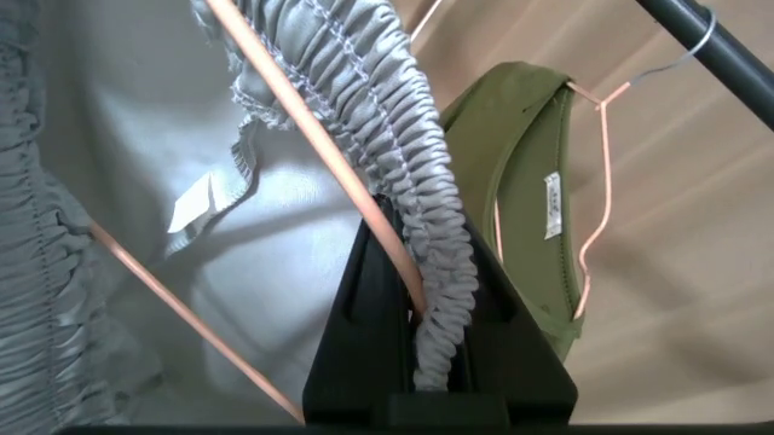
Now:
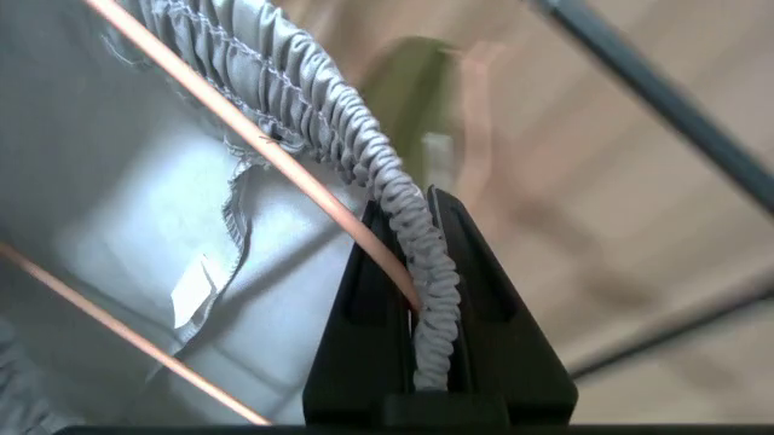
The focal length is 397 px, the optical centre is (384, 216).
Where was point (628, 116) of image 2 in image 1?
[753, 168]
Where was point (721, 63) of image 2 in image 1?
out of view
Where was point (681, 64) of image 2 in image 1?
out of view
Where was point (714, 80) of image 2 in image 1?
out of view
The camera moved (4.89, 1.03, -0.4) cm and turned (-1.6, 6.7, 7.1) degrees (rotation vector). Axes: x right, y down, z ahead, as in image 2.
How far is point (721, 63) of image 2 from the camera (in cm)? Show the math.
In image 1: out of view, so can't triangulate
Depth ≈ 43.1 cm
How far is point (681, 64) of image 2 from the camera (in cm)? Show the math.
In image 1: out of view, so can't triangulate
Depth ≈ 44.5 cm
